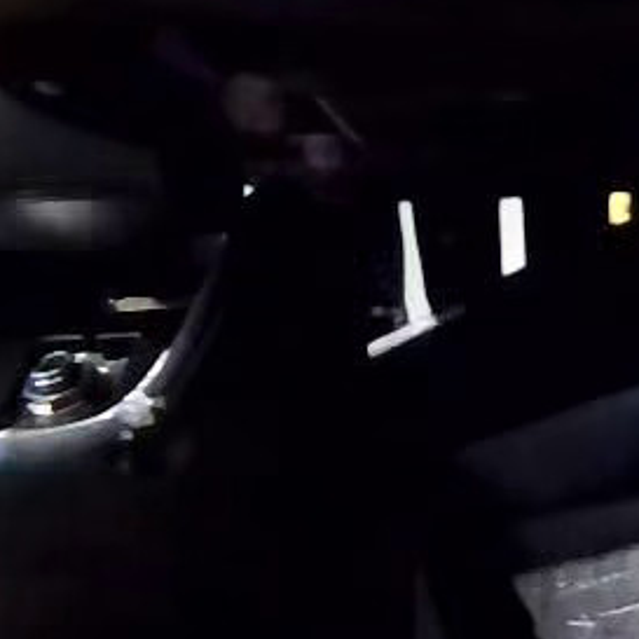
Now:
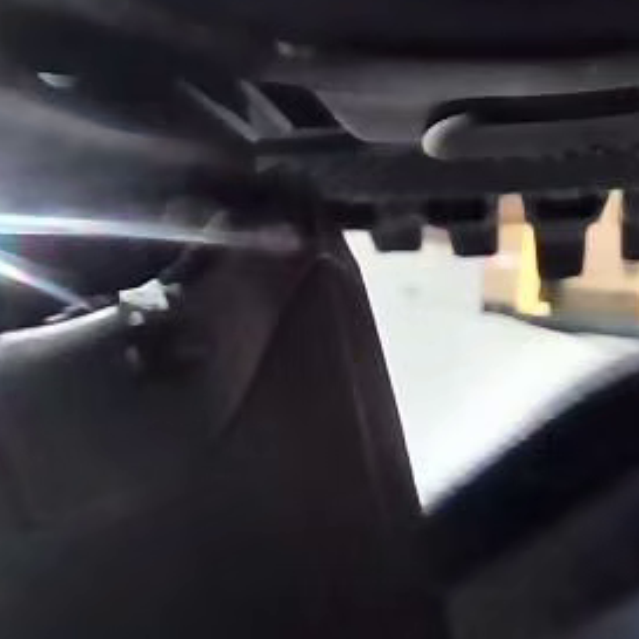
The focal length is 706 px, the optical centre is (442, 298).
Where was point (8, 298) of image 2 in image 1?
moved
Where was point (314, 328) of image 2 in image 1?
moved
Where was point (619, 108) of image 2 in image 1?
on the gripper
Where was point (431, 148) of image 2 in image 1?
on the gripper
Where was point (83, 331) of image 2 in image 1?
moved
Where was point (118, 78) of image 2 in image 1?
on the gripper
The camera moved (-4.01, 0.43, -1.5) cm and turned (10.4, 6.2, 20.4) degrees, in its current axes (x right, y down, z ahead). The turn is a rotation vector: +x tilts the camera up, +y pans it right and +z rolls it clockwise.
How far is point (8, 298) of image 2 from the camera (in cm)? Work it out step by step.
Same point in image 1: it moved, so can't triangulate
Depth ≈ 7.8 cm
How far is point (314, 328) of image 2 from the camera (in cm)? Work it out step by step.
Same point in image 1: it moved, so can't triangulate
Depth ≈ 7.8 cm
